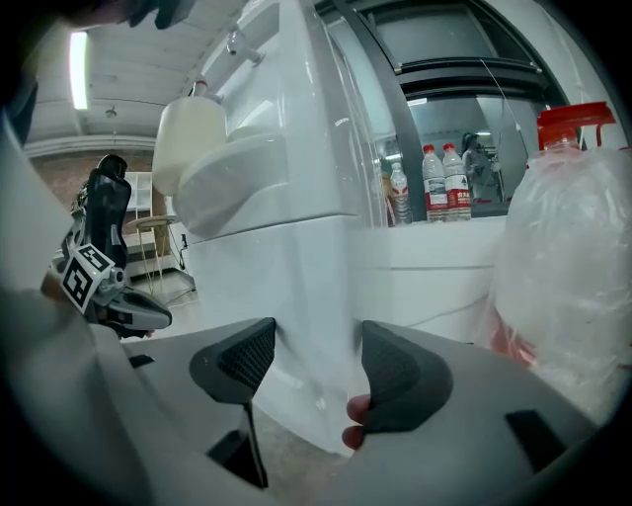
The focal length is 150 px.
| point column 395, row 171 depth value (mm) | 474 |
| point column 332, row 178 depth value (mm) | 73 |
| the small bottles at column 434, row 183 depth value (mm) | 327 |
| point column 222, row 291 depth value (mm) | 126 |
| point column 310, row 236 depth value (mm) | 80 |
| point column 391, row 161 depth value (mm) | 498 |
